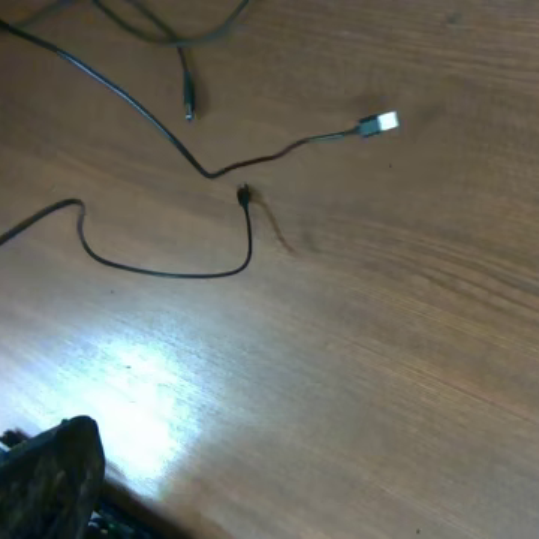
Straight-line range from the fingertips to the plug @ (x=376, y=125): 0.353 metres.
